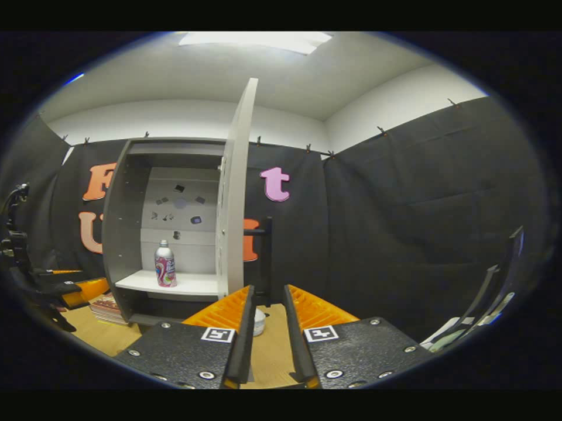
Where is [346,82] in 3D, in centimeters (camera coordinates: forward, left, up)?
(161.3, -81.5, 172.9)

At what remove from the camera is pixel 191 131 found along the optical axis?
1.718 m

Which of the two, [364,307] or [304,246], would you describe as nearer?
[364,307]

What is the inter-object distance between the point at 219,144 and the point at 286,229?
78.7 cm

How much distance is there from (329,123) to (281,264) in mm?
2371

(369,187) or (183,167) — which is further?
(369,187)

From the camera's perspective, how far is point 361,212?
1.083 meters

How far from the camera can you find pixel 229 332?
6.4cm

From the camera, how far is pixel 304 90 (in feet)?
6.237

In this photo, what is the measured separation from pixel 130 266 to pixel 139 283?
13.4 cm

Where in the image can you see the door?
(236, 193)

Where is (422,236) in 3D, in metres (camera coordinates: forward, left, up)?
(0.676, -0.666, -0.130)

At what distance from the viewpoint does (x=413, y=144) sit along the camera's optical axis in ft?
2.406

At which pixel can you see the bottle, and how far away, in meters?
[165,264], 0.495 meters

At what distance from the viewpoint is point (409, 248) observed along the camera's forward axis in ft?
2.412

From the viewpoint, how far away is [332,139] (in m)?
2.391

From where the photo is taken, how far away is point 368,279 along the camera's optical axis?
926 mm

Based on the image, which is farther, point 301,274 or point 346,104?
point 346,104

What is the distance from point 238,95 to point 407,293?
2.675 m
